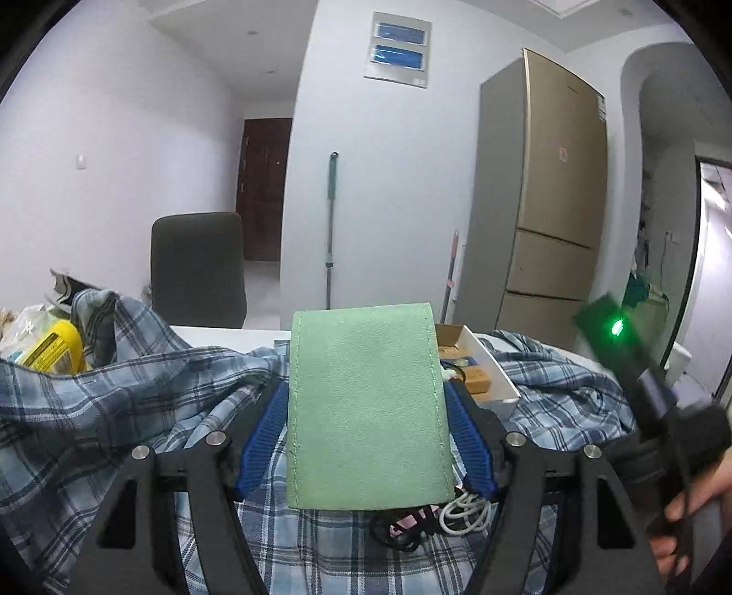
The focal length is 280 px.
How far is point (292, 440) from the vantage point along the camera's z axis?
0.353 ft

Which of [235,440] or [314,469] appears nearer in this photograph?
[235,440]

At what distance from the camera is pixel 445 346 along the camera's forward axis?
449 mm

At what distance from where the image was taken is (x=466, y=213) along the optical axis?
137.2 centimetres

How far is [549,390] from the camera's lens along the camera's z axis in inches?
13.76

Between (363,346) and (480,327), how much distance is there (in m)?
1.229

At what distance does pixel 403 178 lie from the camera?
1290 mm

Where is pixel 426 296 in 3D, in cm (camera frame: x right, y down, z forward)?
(33.6, -6.6, 152.2)

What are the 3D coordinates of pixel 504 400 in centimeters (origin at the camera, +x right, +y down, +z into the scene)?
(15.4, 10.1, 27.2)

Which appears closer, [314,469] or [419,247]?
[314,469]

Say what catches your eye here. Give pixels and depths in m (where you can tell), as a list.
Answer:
- green suede pouch (366, 408): 0.114 m
- chair (197, 270): 0.875 m
- plaid cloth (137, 389): 0.181 m
- yellow packet (55, 350)

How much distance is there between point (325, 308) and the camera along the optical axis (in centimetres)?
149.4

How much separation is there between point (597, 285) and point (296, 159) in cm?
174.6

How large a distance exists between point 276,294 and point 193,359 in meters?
2.790

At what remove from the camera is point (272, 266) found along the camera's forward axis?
3884mm

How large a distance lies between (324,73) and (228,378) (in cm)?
149.0

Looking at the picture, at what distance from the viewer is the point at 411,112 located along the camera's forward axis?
45.74 inches

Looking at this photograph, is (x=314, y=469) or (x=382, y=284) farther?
(x=382, y=284)
